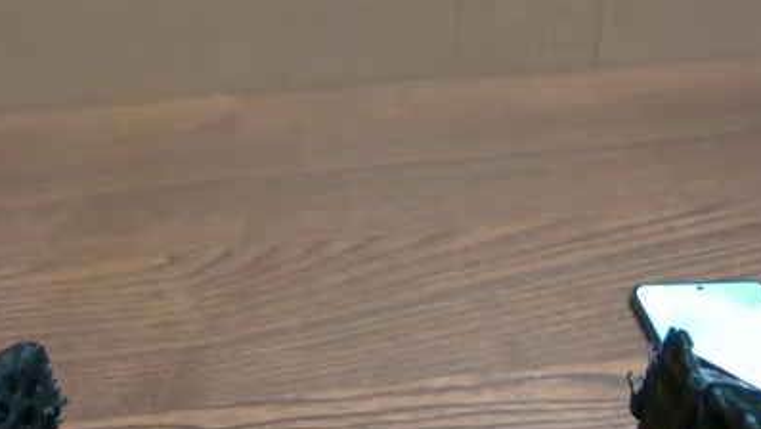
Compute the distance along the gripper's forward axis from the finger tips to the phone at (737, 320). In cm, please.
Roughly 18 centimetres.
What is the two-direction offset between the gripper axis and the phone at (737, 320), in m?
Right 0.19 metres, then down 0.14 metres.
